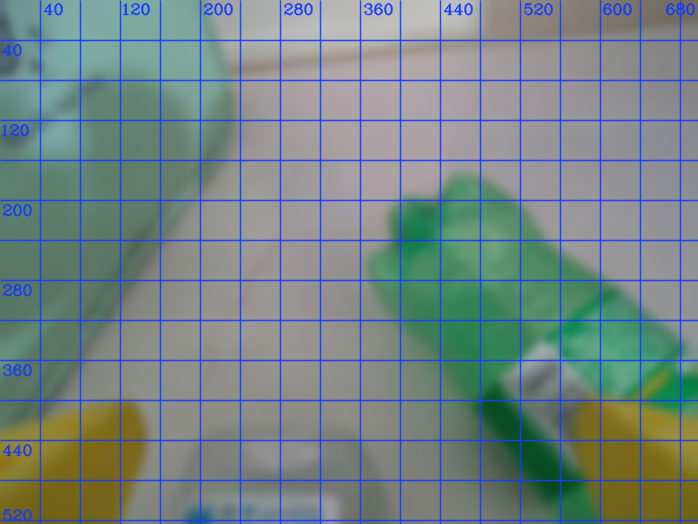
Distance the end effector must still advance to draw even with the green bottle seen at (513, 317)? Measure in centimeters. about 3.3 cm
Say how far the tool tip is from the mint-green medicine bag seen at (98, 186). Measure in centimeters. about 16.7 cm
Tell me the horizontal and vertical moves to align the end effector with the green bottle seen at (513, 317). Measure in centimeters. right by 4.4 cm / up by 0.6 cm
